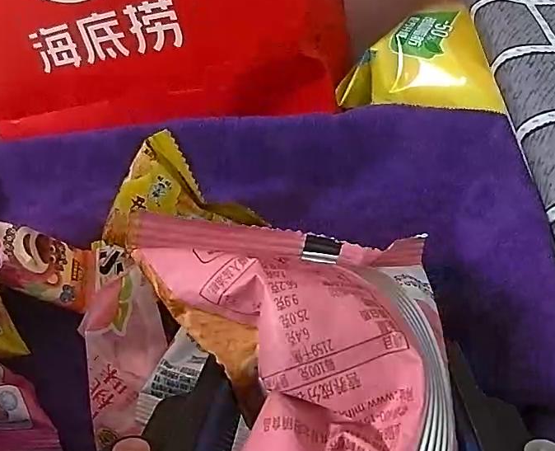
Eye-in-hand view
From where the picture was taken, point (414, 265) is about 11 centimeters away.
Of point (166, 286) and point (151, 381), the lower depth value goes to point (166, 286).
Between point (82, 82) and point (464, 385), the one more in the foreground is point (464, 385).
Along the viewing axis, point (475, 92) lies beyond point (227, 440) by 13 centimeters.
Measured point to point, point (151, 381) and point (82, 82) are 18 centimeters apart.
